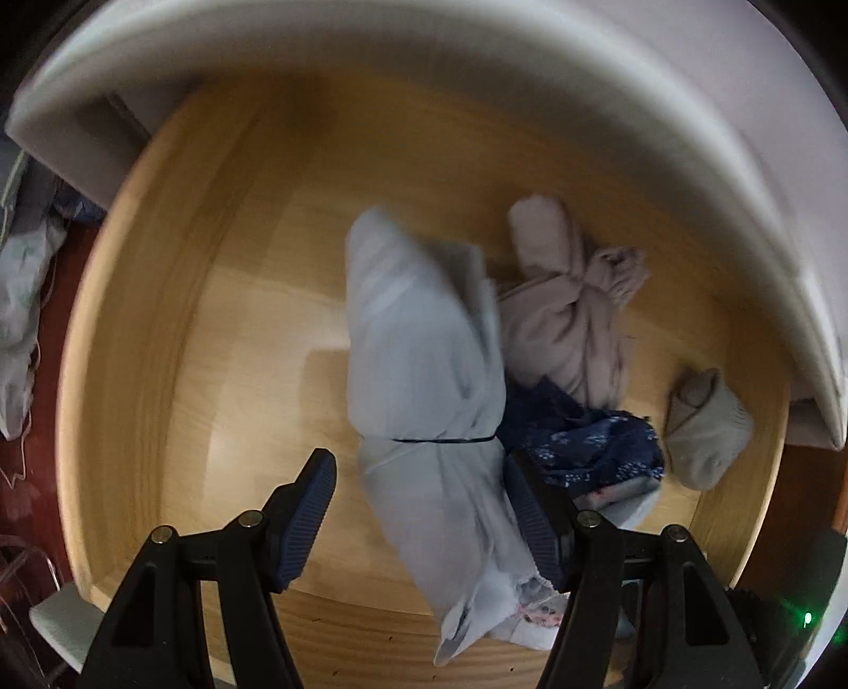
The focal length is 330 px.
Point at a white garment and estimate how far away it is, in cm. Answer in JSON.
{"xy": [425, 374], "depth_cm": 10.9}
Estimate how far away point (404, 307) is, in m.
0.109
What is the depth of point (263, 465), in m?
0.148
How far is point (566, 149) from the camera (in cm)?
17.9
